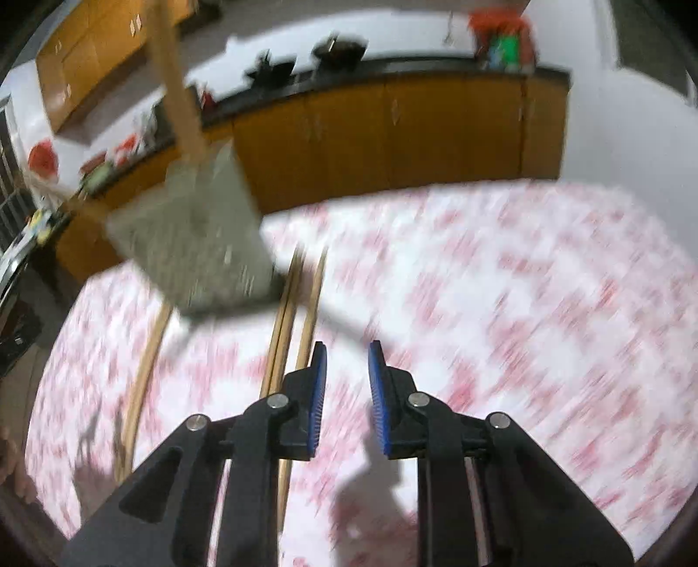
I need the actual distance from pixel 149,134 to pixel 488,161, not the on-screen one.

about 235.0 cm

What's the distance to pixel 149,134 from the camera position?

about 136.8 cm

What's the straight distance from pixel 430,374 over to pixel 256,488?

about 15.5 cm

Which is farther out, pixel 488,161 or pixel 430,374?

pixel 488,161

